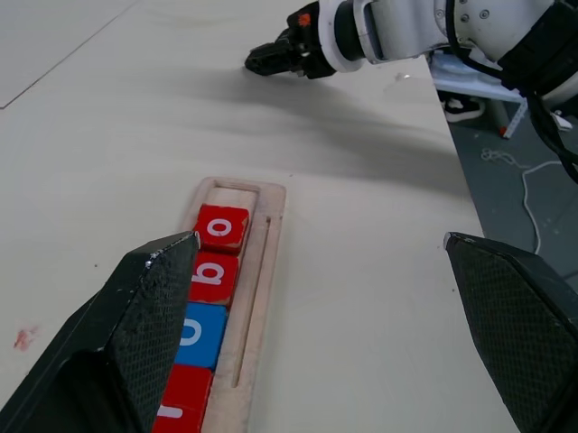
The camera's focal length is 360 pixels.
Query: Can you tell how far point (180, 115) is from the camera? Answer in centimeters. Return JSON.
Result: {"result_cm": 29.3}
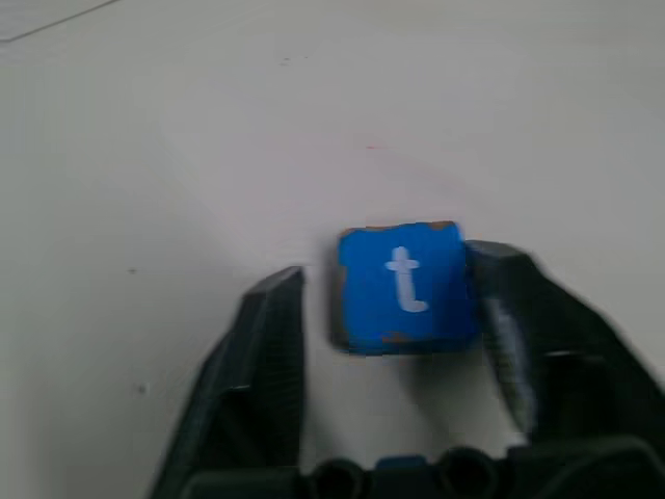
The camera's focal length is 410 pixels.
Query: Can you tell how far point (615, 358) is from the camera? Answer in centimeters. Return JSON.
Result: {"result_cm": 6.4}
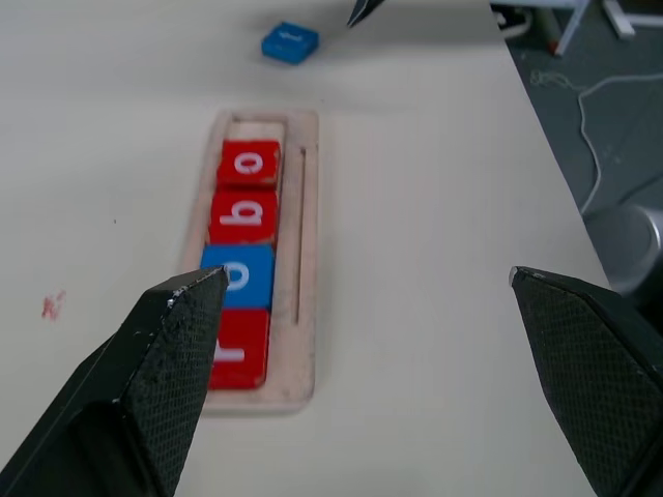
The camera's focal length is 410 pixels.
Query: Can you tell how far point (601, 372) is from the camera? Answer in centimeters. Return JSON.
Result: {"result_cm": 6.9}
